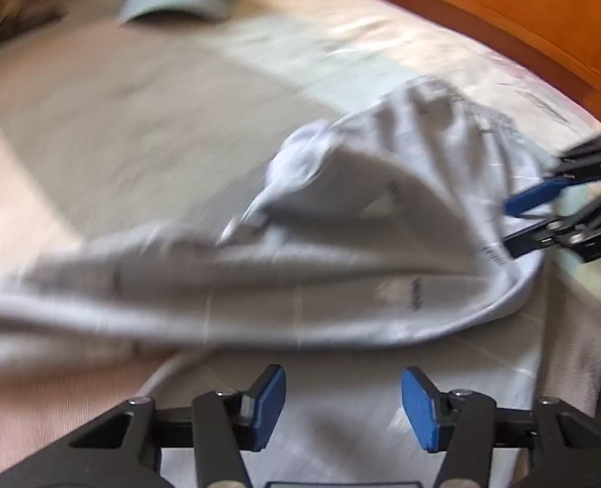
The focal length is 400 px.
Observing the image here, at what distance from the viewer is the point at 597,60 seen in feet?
1.690

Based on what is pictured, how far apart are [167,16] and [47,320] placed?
43.9cm

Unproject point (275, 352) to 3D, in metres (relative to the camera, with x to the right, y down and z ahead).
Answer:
(-0.012, 0.050, 0.180)

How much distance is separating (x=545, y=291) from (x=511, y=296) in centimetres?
4.9

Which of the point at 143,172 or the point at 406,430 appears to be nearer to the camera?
the point at 406,430

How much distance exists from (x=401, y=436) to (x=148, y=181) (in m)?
0.209

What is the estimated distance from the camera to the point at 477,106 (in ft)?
1.135

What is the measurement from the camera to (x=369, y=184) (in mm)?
211

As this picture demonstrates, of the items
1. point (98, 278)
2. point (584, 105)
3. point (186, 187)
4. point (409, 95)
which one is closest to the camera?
point (98, 278)

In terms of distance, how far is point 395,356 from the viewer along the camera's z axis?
0.625 ft

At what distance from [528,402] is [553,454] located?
157 millimetres

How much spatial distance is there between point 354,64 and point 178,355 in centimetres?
37.3

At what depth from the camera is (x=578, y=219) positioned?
21.0 cm

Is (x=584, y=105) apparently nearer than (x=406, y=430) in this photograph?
No

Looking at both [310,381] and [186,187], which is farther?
[186,187]

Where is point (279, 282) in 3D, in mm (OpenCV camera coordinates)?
(-10, 19, 195)

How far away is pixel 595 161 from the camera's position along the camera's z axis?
230 millimetres

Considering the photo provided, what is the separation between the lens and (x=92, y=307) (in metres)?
0.165

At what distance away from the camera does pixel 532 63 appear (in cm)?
59.2

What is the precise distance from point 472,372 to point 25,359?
8.95 inches

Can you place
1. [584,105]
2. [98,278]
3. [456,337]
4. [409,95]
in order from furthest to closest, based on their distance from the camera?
[584,105]
[409,95]
[456,337]
[98,278]

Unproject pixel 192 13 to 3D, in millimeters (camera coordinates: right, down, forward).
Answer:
(-150, -310, 455)

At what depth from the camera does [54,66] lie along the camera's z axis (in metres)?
0.331
